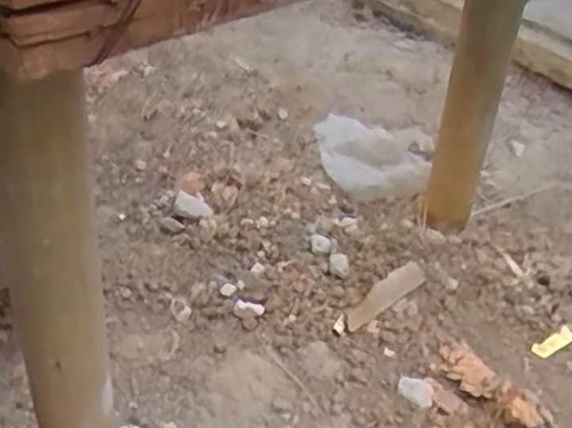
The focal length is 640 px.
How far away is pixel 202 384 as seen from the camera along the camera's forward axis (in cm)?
62.3

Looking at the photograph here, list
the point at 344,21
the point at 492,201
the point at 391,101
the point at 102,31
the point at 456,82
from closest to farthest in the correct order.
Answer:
the point at 102,31 → the point at 456,82 → the point at 492,201 → the point at 391,101 → the point at 344,21

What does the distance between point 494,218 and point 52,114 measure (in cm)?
67.2

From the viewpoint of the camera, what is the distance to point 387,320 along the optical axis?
0.705m

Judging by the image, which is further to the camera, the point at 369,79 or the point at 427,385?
the point at 369,79

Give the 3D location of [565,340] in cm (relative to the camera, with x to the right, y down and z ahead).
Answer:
(28.9, 13.1, 71.6)

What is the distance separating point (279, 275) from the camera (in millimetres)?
733

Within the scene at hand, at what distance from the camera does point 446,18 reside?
116.9 cm

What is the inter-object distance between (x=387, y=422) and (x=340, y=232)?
0.248m

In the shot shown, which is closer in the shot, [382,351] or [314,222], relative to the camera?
[382,351]

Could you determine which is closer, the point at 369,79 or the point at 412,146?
the point at 412,146

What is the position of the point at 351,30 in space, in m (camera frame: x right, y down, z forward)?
(0.129, -0.365, 1.269)

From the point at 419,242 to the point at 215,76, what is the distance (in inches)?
16.87

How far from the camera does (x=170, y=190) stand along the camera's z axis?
80.9 cm

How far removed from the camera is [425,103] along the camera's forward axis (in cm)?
104.5

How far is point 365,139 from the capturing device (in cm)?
91.5

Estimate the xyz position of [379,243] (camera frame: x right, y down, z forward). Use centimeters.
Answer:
(11.2, 3.4, 80.0)

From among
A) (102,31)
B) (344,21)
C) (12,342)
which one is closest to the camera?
(102,31)

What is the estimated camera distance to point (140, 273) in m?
0.709

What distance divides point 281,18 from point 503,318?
0.734 meters

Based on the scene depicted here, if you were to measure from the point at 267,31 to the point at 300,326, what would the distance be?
64.8 cm

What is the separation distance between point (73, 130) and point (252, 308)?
0.390 metres

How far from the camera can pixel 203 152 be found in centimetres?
87.4
